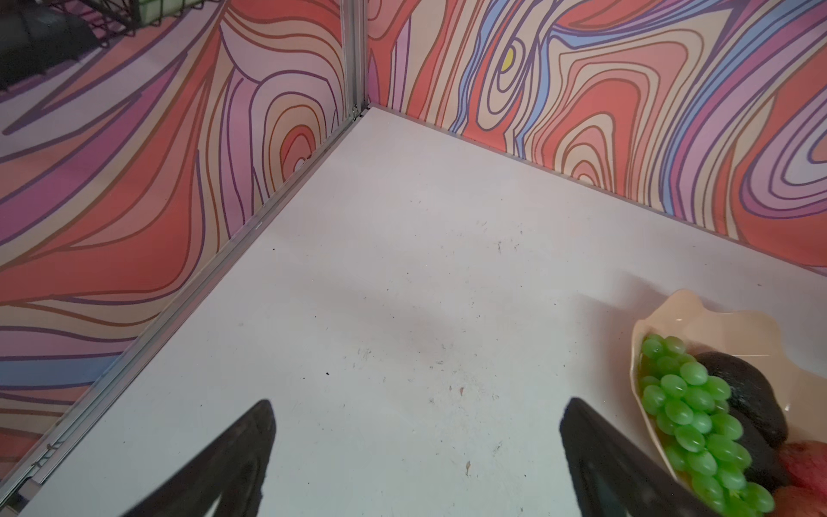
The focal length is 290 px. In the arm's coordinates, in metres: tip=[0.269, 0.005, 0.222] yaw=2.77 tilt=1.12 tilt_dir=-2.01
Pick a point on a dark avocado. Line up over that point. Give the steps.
Dark avocado: pixel (753, 397)
Where the gripper would land: (378, 464)
Offset right in the picture: about 0.380 m
Offset up in the picture: about 0.050 m
Picture right, in the arm's axes = (cos(yaw), sin(yaw)) = (cos(2.77), sin(2.77)) = (-0.932, 0.363)
Picture up, in the arm's axes = (-sin(yaw), cos(yaw)) = (-0.363, -0.932)
Move = offset right * picture right + offset up * picture up = 0.380 * (-0.932, 0.363) + 0.050 * (-0.363, -0.932) = (-0.372, 0.091) m
Target = tip + move = (0.269, 0.005) + (-0.372, 0.091) = (-0.103, 0.096) m
Distance to move = sqrt((-0.372)^2 + 0.091^2) = 0.383 m
Lined up already (within 0.02 m)? 0.383 >= 0.02, so no
